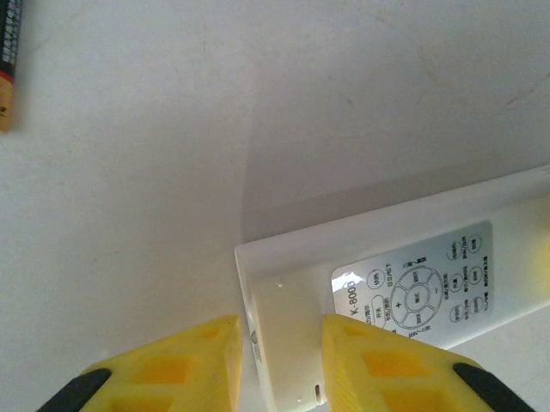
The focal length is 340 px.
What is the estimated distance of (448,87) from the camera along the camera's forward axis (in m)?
0.116

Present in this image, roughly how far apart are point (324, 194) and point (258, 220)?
23mm

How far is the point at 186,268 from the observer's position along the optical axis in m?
0.097

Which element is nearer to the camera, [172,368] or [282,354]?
[172,368]

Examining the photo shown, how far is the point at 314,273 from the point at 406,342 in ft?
0.095

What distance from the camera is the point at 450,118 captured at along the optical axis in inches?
4.65

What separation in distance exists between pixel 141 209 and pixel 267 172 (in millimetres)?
37

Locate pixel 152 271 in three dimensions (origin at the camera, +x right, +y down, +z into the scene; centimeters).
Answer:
(-3.4, 1.8, 9.4)

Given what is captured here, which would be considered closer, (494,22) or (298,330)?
(298,330)

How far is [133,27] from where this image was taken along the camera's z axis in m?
0.083

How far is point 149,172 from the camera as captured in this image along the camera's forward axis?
0.089m

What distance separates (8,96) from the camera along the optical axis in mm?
73

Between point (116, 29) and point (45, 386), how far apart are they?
0.311 ft

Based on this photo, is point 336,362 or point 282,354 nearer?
point 336,362

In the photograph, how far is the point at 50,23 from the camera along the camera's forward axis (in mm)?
77

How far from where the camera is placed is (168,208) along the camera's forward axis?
9.2 cm

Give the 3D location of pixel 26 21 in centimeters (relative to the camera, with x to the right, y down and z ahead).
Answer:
(-5.6, -4.2, 7.6)
